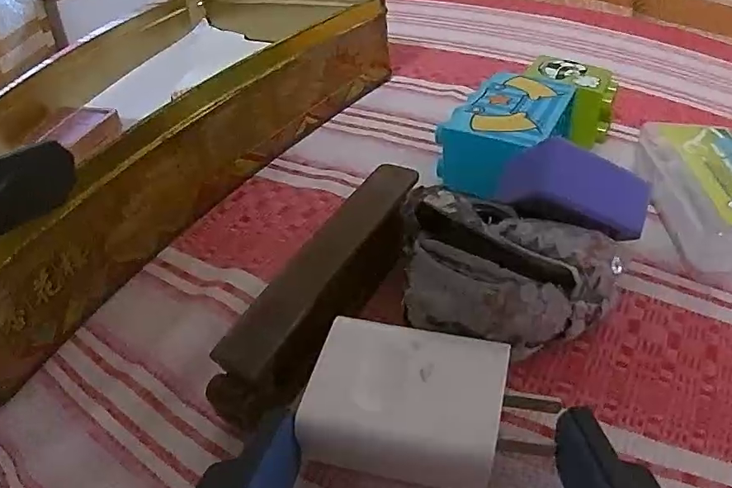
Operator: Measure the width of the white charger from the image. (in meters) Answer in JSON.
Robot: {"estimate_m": 0.047}
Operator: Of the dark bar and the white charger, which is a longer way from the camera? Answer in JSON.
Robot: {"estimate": "dark bar"}
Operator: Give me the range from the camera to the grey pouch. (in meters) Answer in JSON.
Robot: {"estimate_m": 0.130}
